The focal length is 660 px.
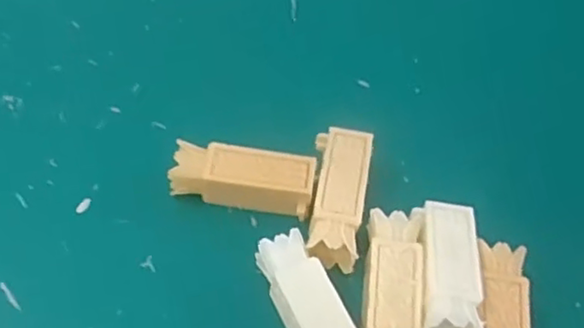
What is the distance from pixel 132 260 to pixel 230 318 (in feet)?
0.161

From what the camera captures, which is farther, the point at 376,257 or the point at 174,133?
the point at 174,133

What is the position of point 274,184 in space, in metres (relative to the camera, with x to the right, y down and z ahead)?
(-0.008, 0.009, 0.276)

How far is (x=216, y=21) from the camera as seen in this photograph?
356 millimetres

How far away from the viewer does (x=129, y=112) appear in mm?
315

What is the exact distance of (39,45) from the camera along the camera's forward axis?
0.335 meters

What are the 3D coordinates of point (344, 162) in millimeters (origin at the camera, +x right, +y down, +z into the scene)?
(22, 0, 284)

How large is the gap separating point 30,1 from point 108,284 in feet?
0.589

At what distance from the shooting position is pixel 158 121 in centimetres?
31.3

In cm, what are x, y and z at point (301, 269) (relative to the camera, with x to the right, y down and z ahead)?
(0.3, 4.1, 25.2)

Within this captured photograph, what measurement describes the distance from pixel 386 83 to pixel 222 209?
0.111 meters

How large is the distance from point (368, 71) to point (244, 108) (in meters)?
0.068

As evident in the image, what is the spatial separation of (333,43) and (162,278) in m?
0.160

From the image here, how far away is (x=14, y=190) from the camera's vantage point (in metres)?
0.283

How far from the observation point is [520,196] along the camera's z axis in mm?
349

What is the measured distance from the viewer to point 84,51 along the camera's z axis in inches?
13.20

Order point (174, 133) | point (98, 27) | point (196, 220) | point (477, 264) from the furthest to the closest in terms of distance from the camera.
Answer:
point (98, 27) > point (174, 133) > point (196, 220) > point (477, 264)

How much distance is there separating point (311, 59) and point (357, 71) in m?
0.024

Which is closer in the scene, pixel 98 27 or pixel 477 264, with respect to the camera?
pixel 477 264

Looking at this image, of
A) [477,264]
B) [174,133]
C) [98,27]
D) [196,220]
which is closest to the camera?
[477,264]

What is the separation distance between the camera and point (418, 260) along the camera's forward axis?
0.849 feet

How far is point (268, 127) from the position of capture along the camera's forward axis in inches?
12.58

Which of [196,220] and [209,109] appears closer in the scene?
[196,220]
